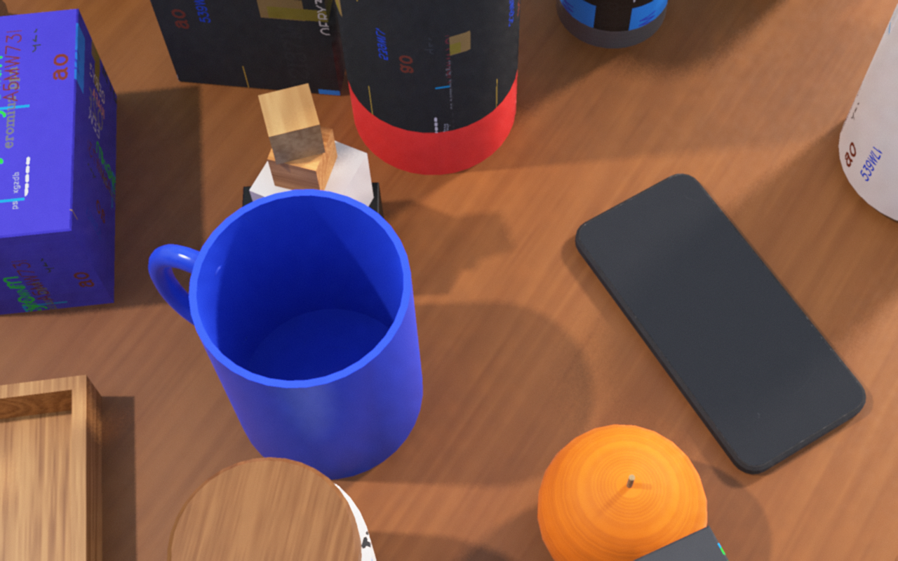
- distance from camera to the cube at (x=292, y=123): 21 in
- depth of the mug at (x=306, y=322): 25 in
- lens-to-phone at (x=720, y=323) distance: 24 in
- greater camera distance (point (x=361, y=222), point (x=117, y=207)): Point (x=117, y=207)
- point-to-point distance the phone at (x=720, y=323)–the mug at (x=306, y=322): 8 in
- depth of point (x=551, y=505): 21 in
